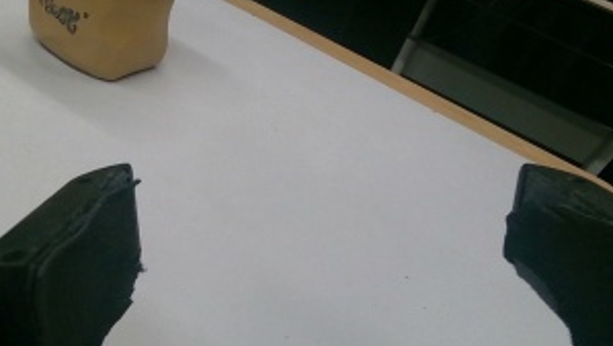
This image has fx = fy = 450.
Looking at the spot at (445, 48) and the spot at (242, 254), the one further back is the spot at (445, 48).
Looking at the spot at (296, 179) and the spot at (587, 119), the one further back is the spot at (587, 119).
Looking at the spot at (189, 252) and the spot at (536, 76), the one further back is the spot at (536, 76).
Along the camera's viewing axis, the spot at (378, 89) is 40 centimetres out.
The direct distance between the spot at (587, 119) and the spot at (378, 89) works out to 146 centimetres.
